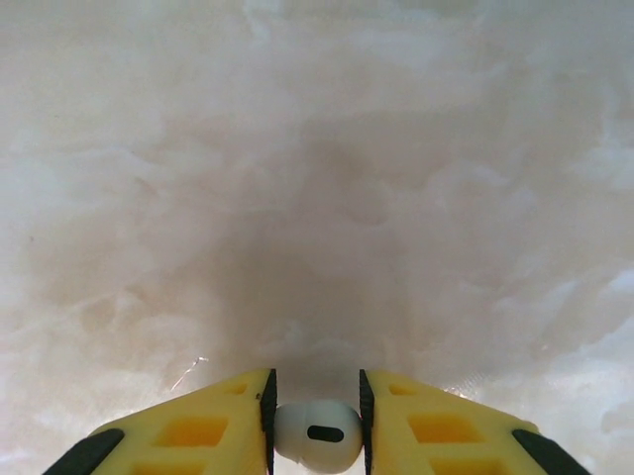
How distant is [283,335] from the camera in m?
0.10

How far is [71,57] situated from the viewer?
0.09 m

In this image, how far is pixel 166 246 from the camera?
0.09 meters

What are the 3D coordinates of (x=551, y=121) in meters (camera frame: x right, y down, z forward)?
(0.055, -0.028, 0.090)

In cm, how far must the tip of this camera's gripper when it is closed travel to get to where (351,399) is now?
1.2

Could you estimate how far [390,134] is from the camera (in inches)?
3.55

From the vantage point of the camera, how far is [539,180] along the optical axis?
92mm

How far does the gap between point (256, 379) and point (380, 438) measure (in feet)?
0.10

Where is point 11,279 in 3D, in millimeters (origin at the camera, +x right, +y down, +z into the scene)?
(-75, 9, 94)

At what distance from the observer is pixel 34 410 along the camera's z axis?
0.10m

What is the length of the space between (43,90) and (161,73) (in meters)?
0.03

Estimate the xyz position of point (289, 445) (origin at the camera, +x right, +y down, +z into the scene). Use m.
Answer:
(-0.006, 0.046, 0.088)

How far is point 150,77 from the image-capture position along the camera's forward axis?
8.7cm

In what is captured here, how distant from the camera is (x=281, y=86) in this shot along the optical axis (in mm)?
88

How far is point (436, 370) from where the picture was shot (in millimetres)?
99

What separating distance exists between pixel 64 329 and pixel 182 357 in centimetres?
3.0

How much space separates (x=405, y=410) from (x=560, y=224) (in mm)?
61

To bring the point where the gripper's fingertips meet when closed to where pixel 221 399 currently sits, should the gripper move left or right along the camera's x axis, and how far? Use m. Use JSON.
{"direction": "left", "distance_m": 0.019}

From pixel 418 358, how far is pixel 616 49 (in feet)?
0.28

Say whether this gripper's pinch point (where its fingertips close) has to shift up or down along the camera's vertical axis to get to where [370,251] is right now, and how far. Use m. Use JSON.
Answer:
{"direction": "up", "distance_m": 0.033}

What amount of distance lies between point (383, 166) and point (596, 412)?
0.283 ft

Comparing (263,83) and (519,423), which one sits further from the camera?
(263,83)

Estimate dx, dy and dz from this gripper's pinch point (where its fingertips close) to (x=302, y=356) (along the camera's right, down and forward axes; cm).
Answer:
(-0.4, -0.6, 0.5)

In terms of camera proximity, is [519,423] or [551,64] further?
[551,64]
